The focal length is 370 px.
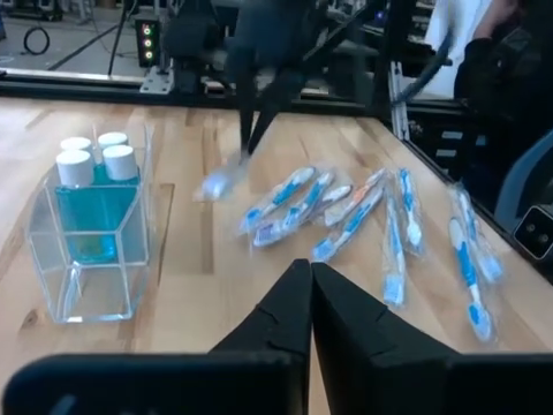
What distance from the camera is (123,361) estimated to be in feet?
0.114

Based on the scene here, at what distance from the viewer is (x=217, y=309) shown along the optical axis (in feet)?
0.877

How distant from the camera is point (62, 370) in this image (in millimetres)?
35

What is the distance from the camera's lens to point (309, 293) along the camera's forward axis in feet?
0.273

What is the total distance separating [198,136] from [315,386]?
0.420 metres

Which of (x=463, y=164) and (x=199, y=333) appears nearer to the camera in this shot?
(x=199, y=333)

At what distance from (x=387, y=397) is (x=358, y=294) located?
0.031 meters

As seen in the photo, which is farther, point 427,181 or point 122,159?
point 427,181

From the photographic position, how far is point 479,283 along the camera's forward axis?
0.322 metres

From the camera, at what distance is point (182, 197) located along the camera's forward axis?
15.61 inches

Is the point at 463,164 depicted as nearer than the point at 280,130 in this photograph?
No

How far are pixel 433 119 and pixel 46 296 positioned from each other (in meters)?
0.751

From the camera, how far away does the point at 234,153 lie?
516 millimetres

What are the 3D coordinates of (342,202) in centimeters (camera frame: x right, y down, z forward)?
(7.5, -0.6, 42.7)

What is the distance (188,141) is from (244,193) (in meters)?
0.163

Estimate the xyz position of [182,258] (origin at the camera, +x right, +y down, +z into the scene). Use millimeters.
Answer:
(-78, 43, 311)

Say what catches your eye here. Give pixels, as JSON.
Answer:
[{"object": "blue tubes", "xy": [95, 173]}, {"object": "clear container", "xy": [95, 247]}]

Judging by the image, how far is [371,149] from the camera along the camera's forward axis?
0.598 m
